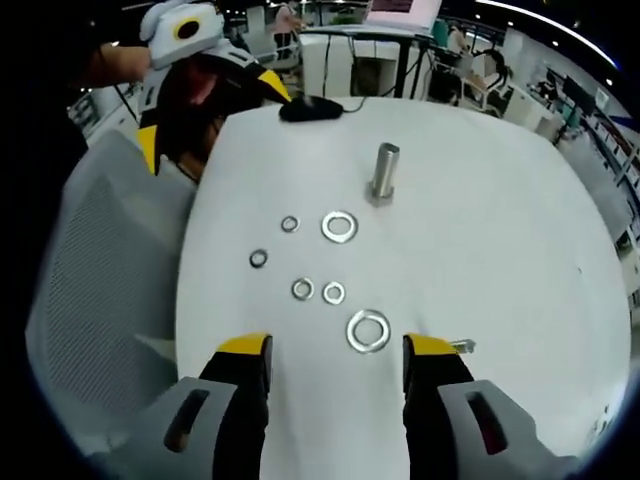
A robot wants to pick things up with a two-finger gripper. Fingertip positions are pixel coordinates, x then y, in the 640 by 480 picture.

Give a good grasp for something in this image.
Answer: [[369, 175], [399, 171]]

